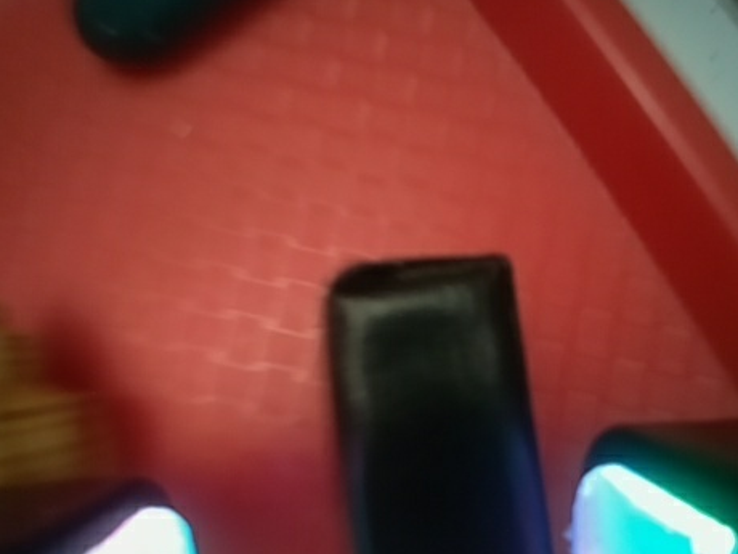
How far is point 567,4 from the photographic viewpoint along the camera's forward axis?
0.325 feet

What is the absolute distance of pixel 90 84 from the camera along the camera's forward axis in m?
0.111

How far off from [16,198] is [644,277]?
12.9cm

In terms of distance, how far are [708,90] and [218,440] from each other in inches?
5.09

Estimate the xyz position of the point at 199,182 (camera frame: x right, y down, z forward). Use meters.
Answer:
(-0.034, -0.019, 0.108)

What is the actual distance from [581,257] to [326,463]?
6.5 centimetres

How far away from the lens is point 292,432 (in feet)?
0.328

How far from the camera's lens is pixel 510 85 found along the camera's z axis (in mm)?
112

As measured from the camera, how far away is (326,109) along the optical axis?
111 mm

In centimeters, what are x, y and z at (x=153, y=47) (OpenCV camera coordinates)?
(-4.4, -4.6, 10.9)

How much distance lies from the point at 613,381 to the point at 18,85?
137 mm

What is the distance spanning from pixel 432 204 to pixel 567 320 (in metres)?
0.036

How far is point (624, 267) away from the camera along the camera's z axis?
4.19 inches

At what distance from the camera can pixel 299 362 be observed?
0.335 feet

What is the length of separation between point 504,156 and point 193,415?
81mm

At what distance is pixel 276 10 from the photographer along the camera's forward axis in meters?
0.114

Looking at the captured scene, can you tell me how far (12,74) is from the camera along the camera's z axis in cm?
11.1

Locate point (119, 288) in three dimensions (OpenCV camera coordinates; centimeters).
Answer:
(-4.9, 0.2, 10.4)
